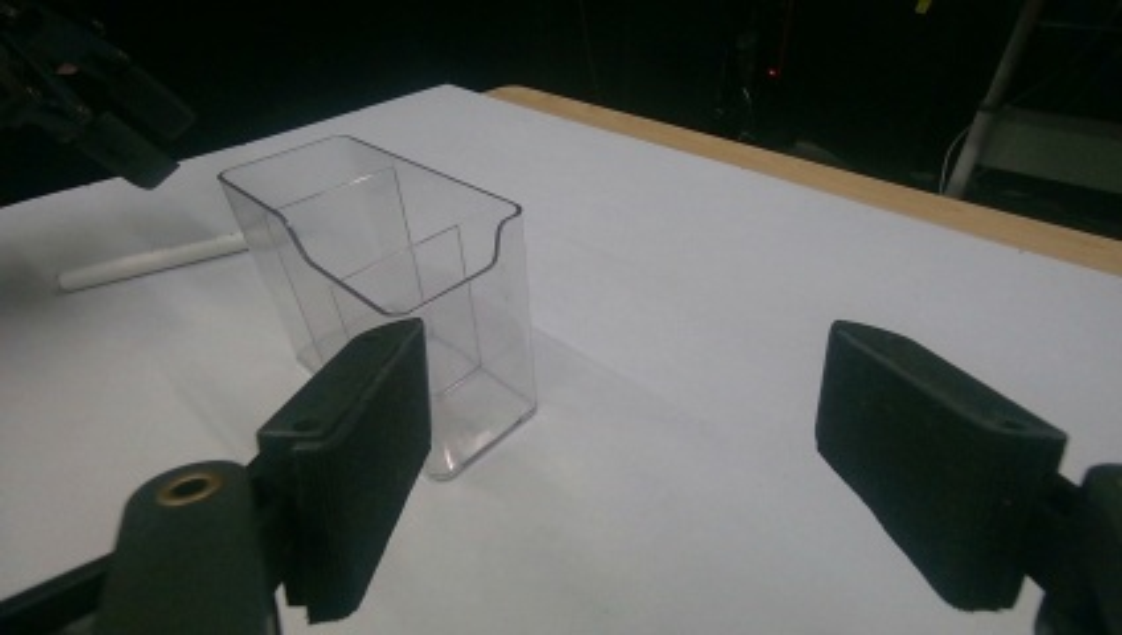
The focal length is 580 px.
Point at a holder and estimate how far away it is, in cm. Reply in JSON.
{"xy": [385, 284], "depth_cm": 22.5}
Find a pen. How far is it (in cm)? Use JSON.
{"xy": [152, 263], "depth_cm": 36.8}
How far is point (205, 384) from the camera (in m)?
0.286
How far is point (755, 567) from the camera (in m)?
0.201
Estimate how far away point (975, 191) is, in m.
1.596
